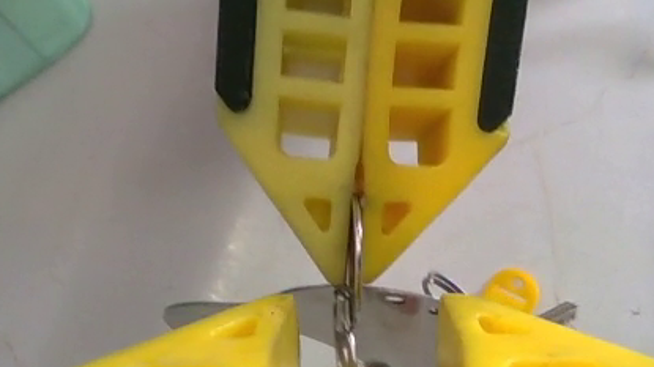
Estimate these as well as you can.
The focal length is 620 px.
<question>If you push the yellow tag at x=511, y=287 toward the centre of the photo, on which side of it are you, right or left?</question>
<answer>right</answer>
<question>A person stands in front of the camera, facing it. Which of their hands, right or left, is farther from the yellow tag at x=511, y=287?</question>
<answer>right</answer>
